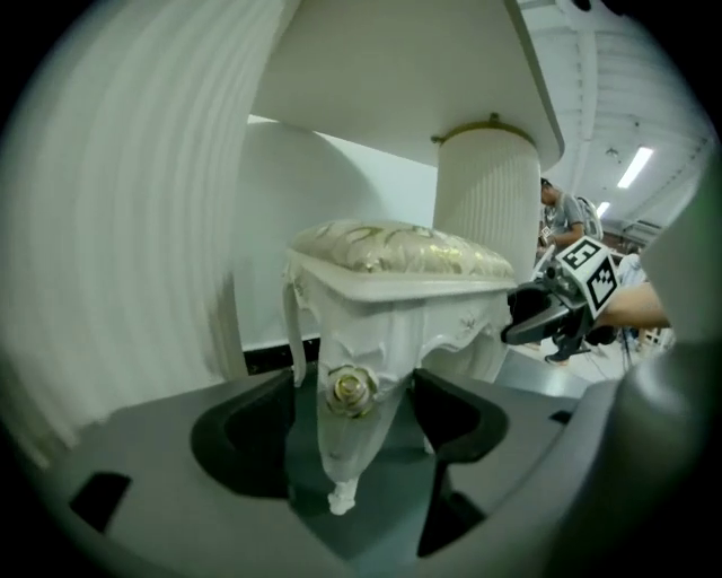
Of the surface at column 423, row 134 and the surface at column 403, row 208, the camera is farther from the surface at column 403, row 208.
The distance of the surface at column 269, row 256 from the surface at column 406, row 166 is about 0.647 m.
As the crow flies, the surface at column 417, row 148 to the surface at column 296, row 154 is 0.349 m.
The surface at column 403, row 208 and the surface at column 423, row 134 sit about 0.317 m from each other.
